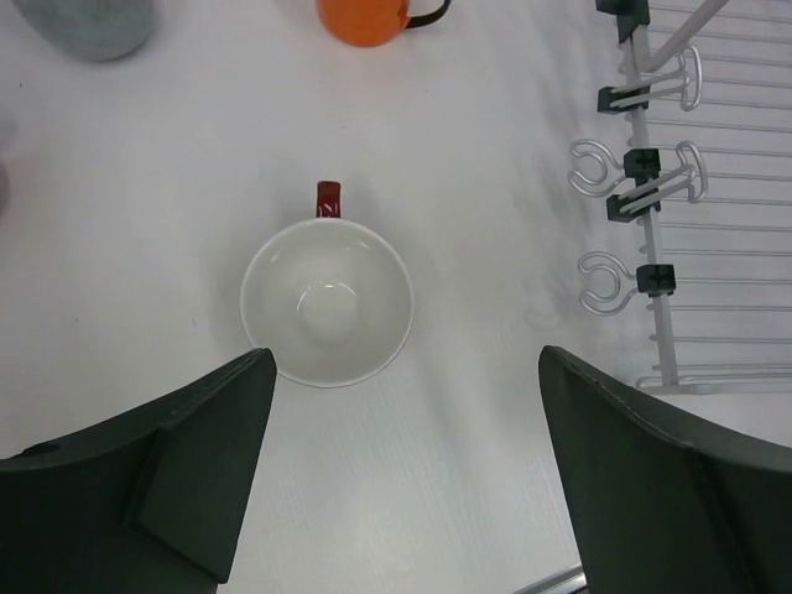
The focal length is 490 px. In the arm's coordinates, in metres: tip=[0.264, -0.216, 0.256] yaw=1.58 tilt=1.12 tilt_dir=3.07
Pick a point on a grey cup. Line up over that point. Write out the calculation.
Grey cup: at (92, 30)
Where the gripper would land: (362, 395)
Error right in the image: about -0.213 m
Error up in the image: about 0.265 m
Image right, in the arm's axes = (cos(yaw), sin(yaw)) = (cos(1.58), sin(1.58)) = (-0.009, 1.000)
Image up, in the arm's axes = (-sin(yaw), cos(yaw)) = (-1.000, -0.009)
Move = error right * image right + error up * image up = -0.213 * (-0.009, 1.000) + 0.265 * (-1.000, -0.009) = (-0.263, -0.215) m
Goal = tip + move = (0.264, -0.216) + (-0.263, -0.215) = (0.001, -0.431) m
Length of the move = sqrt((-0.263)^2 + (-0.215)^2) = 0.340 m
Already lined up (within 0.02 m)? 0.340 >= 0.02, so no
